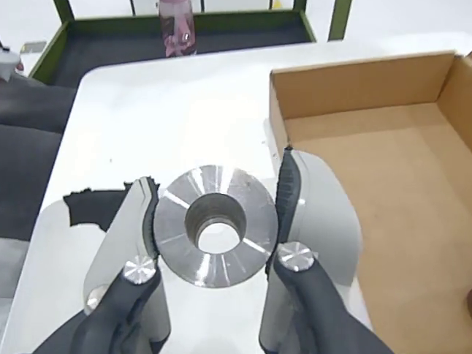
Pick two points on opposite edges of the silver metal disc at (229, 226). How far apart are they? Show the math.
Real size ~ 3.7 cm
Edge pixels: (153, 226), (277, 226)
Size in the image = 277 - 153 = 124 px
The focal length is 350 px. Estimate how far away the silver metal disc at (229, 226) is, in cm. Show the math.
Depth = focal length * real size / size in the image = 350 * 3.7 / 124 = 10.4 cm
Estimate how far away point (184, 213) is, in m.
0.107
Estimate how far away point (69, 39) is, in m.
0.959
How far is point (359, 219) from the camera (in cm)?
32.2
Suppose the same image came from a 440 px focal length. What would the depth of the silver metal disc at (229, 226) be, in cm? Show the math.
Depth = focal length * real size / size in the image = 440 * 3.7 / 124 = 13.1 cm
